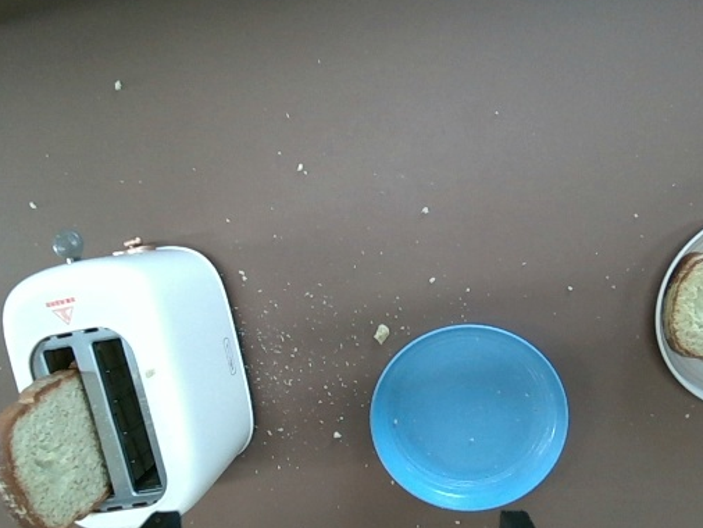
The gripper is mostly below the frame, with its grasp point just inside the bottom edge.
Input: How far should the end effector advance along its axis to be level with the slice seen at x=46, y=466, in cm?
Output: Still 21.4 cm.
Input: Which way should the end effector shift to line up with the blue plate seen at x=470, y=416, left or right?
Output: From what I can see, right.
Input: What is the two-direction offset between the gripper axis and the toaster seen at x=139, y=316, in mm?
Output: To line the gripper up with the toaster seen at x=139, y=316 in its own frame, it should move 170 mm to the left and 43 mm up.
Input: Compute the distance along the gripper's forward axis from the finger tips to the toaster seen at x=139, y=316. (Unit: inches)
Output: Roughly 9.7 in ahead of the tips.
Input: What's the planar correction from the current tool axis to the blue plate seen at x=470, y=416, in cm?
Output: Go 10.6 cm to the right and 7.3 cm down.
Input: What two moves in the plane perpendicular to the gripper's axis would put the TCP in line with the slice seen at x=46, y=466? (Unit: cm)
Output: Aligning the claw with the slice seen at x=46, y=466 in the tool frame takes 22.8 cm to the left and 6.3 cm down.
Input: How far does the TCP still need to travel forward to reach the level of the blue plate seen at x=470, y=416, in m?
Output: 0.390 m along the approach axis.
